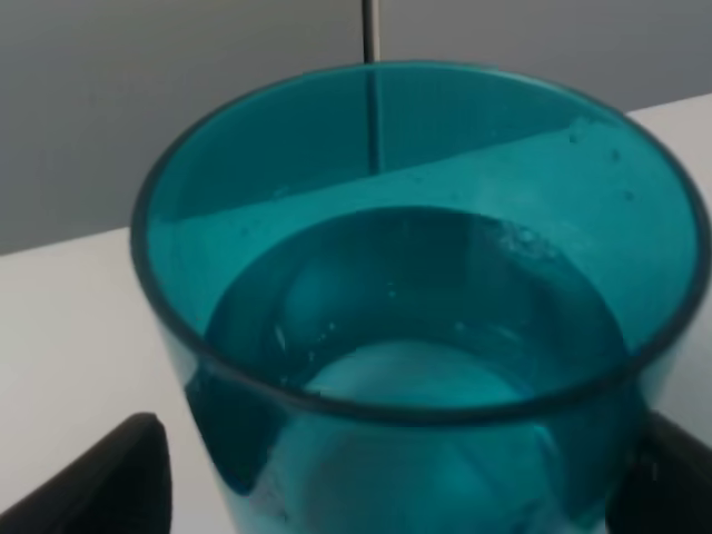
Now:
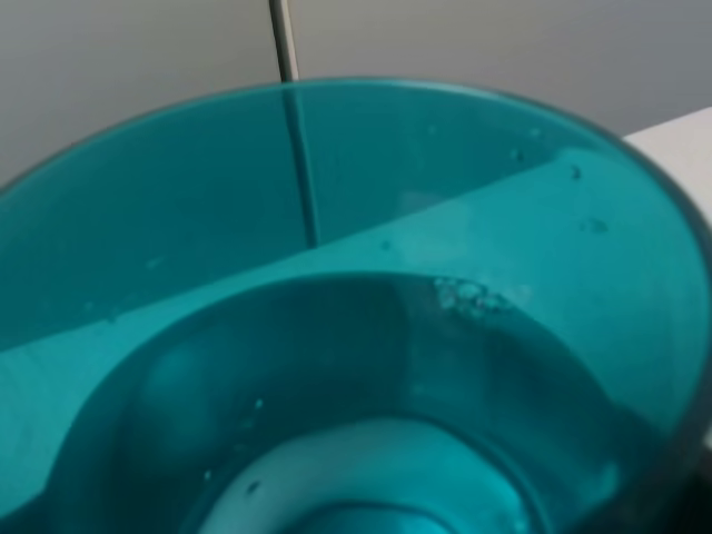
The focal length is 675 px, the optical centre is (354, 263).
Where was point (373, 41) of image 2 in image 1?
out of view
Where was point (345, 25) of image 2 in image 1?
out of view
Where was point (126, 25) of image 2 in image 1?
out of view
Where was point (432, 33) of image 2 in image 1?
out of view
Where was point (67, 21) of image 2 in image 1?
out of view
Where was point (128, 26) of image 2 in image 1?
out of view
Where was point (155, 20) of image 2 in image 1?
out of view
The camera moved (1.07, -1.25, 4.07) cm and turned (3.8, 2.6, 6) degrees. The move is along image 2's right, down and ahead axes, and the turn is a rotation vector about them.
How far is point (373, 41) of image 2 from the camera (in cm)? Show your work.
Match in image 1: out of view, so can't triangulate
Depth ≈ 33.6 cm
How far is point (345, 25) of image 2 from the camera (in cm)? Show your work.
Match in image 1: out of view, so can't triangulate
Depth ≈ 32.5 cm
